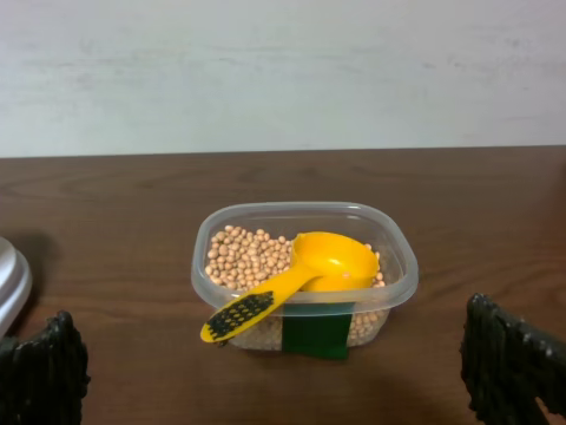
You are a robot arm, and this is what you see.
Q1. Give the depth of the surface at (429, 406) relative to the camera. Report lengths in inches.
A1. Seen from the camera, the surface at (429, 406) lies at a depth of 10.2 inches.

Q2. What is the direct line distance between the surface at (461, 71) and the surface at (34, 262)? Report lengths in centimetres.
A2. The segment joining the surface at (461, 71) and the surface at (34, 262) has a length of 62.2 centimetres.

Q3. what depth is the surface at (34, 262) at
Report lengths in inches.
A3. In this image, the depth of the surface at (34, 262) is roughly 14.4 inches.

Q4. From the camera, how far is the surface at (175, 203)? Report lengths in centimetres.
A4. The estimated depth of the surface at (175, 203) from the camera is 47.3 centimetres.

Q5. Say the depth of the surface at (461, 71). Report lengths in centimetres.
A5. In camera coordinates, the surface at (461, 71) has a depth of 59.0 centimetres.

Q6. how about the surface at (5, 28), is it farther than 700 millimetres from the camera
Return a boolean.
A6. False

